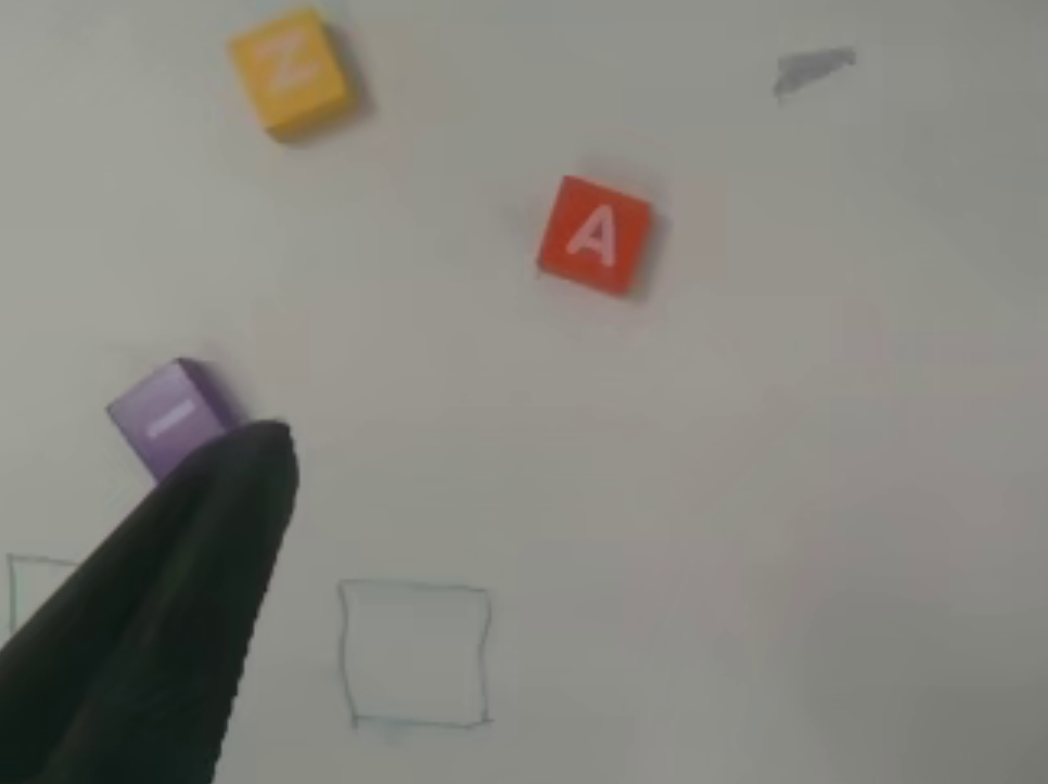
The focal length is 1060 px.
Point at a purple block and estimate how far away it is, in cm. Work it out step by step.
Location: (170, 414)
Endpoints: (130, 444), (215, 384)
Size in pixels = √((215 − 130)² + (444 − 384)²) = 104 px
Real size ≈ 3.3 cm
Depth = focal length × real size / size in pixels = 1060 × 3.3 / 104 = 33.6 cm
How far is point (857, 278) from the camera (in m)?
0.352
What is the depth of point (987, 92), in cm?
34.9
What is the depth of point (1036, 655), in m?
0.363
